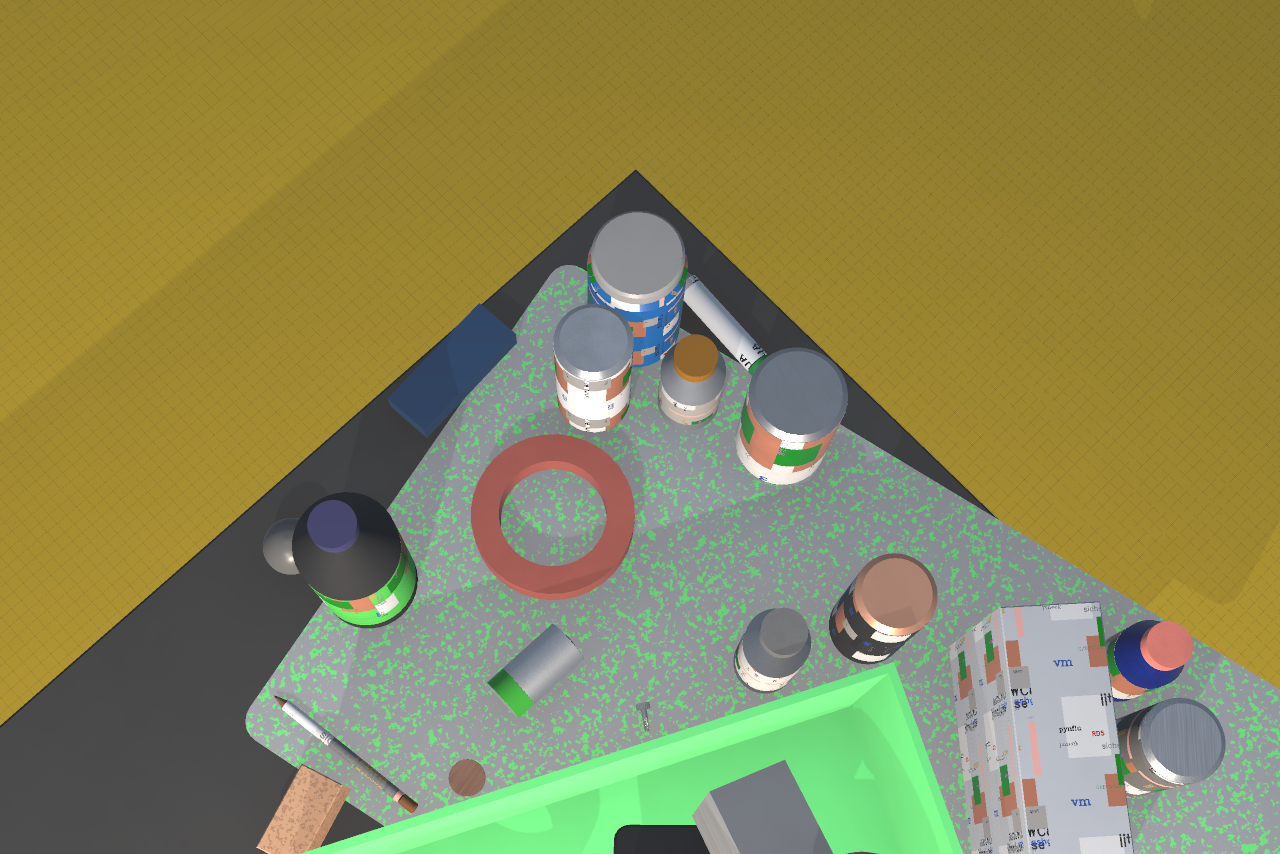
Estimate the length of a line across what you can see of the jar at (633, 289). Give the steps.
True span ≈ 6.4 cm
Opposite edges: (588, 289), (684, 289)
Span in pixels = 684 - 588 = 96 px
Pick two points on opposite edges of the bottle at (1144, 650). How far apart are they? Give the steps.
True span ≈ 4.3 cm
Opposite edges: (1134, 624), (1159, 686)
Span in pixels = √((1159 - 1134)² + (686 - 624)²) = 67 px
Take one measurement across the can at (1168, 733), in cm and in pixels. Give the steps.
True span ≈ 5.1 cm
Opposite edges: (1161, 702), (1180, 785)
Span in pixels = √((1180 - 1161)² + (785 - 702)²) = 85 px
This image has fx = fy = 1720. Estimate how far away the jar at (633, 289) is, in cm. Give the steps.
Distance = focal length × true span / span in pixels = 1720 × 6.4 / 96 = 114.7 cm
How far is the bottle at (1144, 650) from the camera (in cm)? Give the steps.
Distance = focal length × true span / span in pixels = 1720 × 4.3 / 67 = 110.4 cm
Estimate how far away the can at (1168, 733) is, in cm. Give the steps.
Distance = focal length × true span / span in pixels = 1720 × 5.1 / 85 = 103.2 cm
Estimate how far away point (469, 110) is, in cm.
217.8
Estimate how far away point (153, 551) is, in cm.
201.2
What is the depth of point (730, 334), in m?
1.25
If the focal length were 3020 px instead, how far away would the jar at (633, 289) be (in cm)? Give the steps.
Distance = focal length × true span / span in pixels = 3020 × 6.4 / 96 = 201.3 cm
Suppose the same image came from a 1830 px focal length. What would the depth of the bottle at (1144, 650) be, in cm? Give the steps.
Distance = focal length × true span / span in pixels = 1830 × 4.3 / 67 = 117.4 cm
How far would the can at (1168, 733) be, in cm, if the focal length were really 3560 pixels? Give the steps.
Distance = focal length × true span / span in pixels = 3560 × 5.1 / 85 = 213.6 cm
